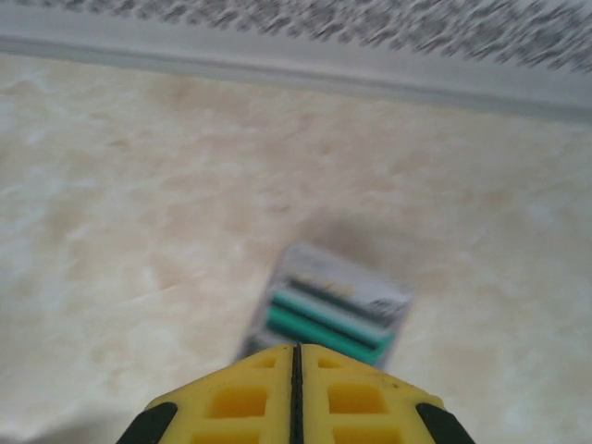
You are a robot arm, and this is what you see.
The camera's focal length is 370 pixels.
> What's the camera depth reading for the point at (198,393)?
6.8 cm
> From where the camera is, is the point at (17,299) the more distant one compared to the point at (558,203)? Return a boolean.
false
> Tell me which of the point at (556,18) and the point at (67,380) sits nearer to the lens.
the point at (67,380)
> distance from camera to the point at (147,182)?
37.8 cm
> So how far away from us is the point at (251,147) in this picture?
39.8 cm
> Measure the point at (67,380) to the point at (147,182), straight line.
19.4 cm
